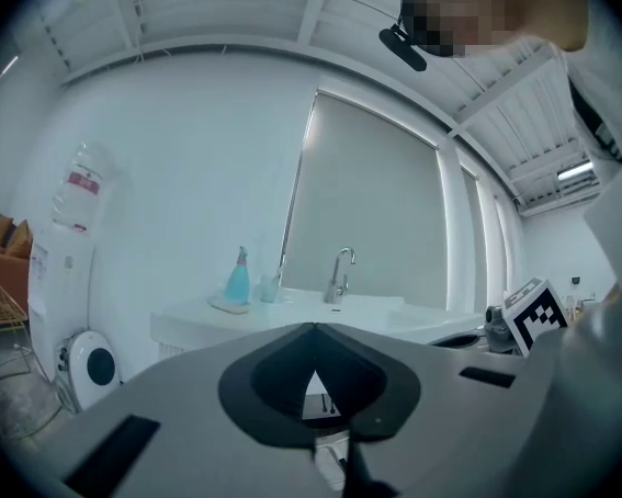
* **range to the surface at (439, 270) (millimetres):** 1236
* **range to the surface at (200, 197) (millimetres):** 710
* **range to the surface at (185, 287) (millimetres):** 646
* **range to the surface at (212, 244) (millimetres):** 701
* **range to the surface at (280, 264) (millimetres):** 840
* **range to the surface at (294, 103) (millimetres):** 927
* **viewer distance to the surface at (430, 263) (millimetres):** 1214
